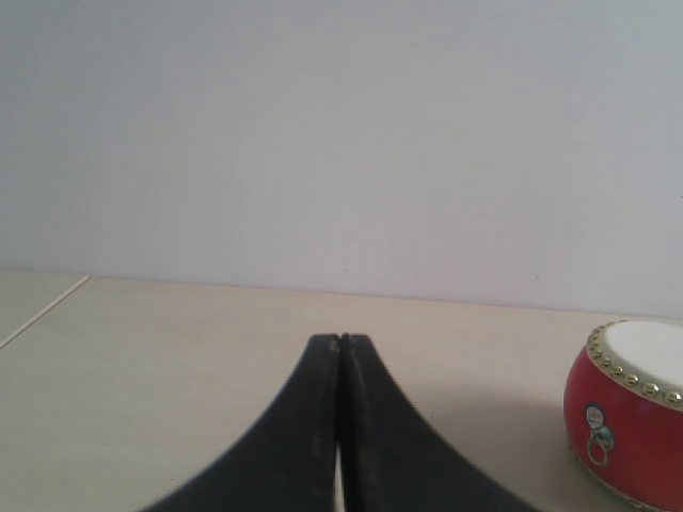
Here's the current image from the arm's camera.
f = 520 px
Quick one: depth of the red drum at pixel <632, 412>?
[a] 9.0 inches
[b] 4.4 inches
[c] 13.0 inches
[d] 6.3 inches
[c]
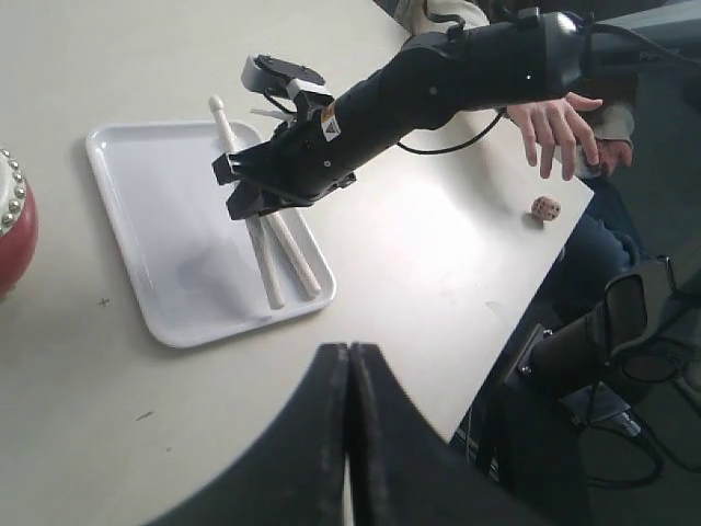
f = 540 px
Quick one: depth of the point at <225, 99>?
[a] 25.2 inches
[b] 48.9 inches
[a]
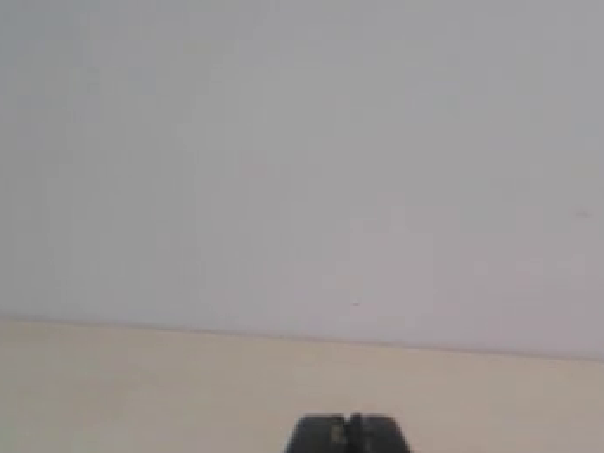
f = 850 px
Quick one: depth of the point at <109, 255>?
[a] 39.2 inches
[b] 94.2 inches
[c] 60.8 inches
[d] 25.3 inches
[d]
